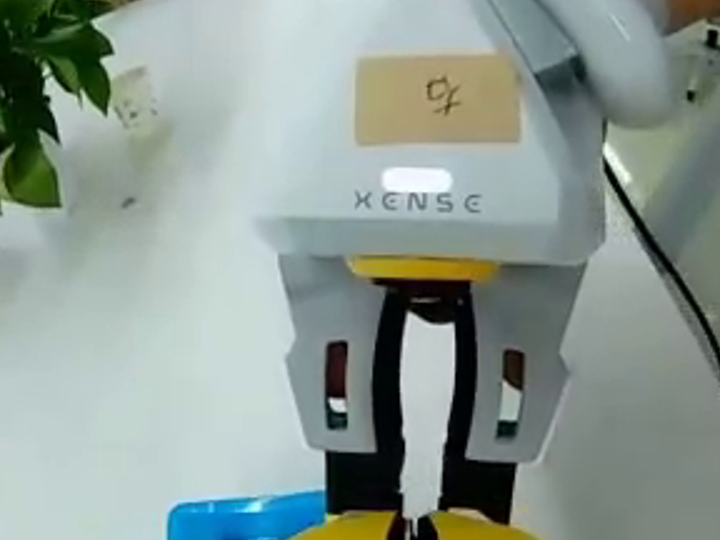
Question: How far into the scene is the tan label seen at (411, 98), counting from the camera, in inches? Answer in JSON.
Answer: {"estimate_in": 3.2}

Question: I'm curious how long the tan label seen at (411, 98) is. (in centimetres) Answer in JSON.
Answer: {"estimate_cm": 2.6}

